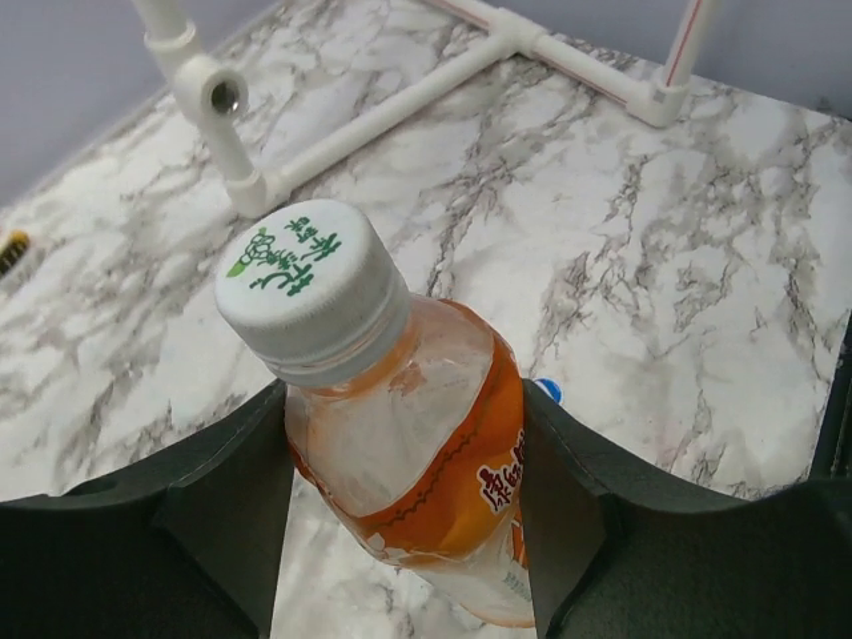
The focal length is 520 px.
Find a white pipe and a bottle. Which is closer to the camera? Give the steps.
White pipe: pixel (495, 47), depth ≈ 58.6 cm
Bottle: pixel (404, 422), depth ≈ 10.7 cm
Depths: 10.7 < 58.6
Closer to the camera: bottle
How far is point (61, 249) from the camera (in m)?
0.478
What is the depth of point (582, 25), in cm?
64.6
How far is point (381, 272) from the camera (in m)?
0.098
